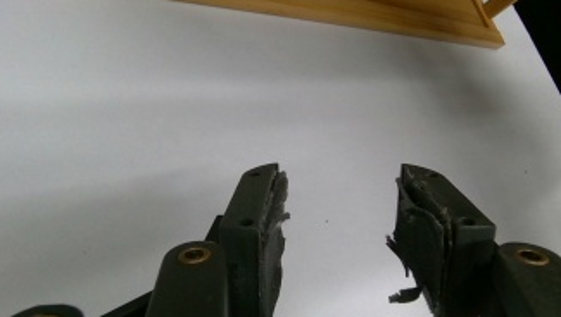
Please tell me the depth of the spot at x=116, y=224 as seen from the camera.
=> 16.0 centimeters
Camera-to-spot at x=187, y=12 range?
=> 22.4 centimeters
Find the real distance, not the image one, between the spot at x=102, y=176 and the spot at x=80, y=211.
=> 1.7 centimeters
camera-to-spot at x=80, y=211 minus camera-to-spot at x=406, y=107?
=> -14.4 centimeters
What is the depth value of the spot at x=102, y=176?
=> 16.5 centimeters
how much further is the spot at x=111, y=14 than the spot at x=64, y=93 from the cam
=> 2.8 centimeters
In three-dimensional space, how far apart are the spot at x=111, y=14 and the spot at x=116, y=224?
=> 10.9 centimeters
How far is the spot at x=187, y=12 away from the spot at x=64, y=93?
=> 8.7 centimeters
